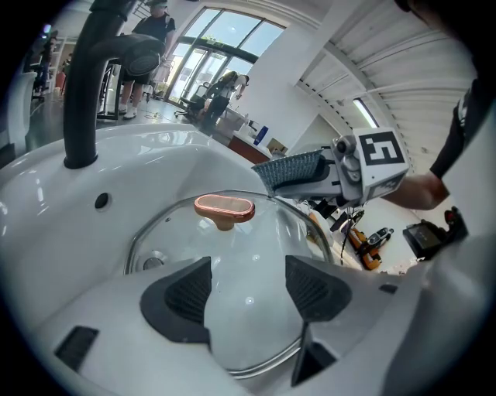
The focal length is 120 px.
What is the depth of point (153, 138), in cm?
17.8
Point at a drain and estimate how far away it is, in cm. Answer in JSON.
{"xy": [151, 261], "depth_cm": 14.5}
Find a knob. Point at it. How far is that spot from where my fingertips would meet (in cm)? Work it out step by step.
Where the fingertips would meet: at (256, 251), depth ≈ 11.0 cm
Knob: at (224, 208), depth ≈ 12.3 cm
Ahead = object depth − fingertip depth = 12.3 − 11.0 = 1.3 cm
Right of the fingertips ≈ -3.3 cm
Down from the fingertips ≈ -4.2 cm
Distance = √(ahead² + right² + down²) = √(1.3² + (-3.3)² + (-4.2)²) = 5.5 cm
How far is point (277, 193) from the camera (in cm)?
18.2
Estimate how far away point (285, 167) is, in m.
0.14
